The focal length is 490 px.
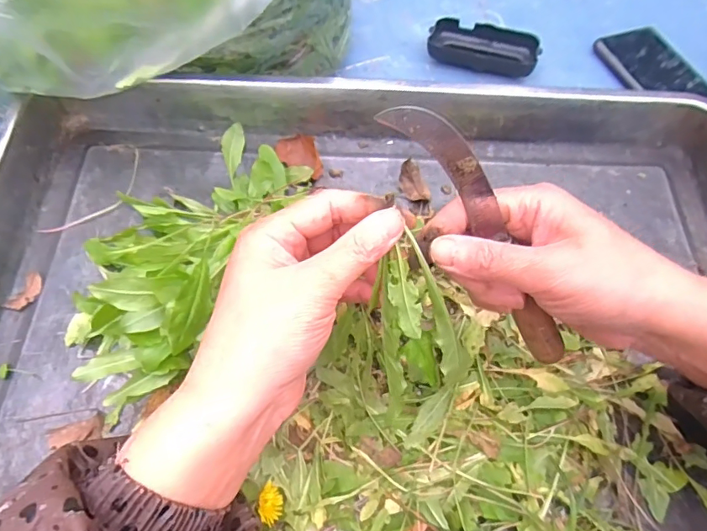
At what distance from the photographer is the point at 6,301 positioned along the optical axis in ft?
1.185

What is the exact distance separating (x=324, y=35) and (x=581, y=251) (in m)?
0.325

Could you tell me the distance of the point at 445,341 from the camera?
27.0cm

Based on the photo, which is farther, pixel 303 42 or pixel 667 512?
pixel 303 42

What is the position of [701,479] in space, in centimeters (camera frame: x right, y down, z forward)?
(22.2, 13.6, 30.7)

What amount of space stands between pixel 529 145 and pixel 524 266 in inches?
9.57

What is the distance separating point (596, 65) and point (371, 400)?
1.372 ft

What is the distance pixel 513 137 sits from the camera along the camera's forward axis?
43.2cm

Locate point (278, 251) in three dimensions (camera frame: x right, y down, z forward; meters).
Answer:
(-0.035, -0.007, 0.234)

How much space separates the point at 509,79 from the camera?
494 mm

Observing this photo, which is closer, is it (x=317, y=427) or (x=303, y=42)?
(x=317, y=427)

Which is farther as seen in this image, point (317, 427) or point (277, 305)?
point (317, 427)

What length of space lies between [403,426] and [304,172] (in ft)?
0.708

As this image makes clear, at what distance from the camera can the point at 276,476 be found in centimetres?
30.9

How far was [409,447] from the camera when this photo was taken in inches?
12.11

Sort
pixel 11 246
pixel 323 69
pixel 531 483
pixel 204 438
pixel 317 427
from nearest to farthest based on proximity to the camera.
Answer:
1. pixel 204 438
2. pixel 531 483
3. pixel 317 427
4. pixel 11 246
5. pixel 323 69

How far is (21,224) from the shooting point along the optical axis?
0.383 metres

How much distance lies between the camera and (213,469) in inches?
8.27

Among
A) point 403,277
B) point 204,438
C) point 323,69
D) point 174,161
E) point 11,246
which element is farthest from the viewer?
point 323,69

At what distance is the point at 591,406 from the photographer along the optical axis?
320 millimetres

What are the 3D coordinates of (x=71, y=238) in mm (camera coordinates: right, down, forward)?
(-221, -21, 393)

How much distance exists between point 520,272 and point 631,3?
509mm

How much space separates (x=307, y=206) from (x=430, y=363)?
112 millimetres
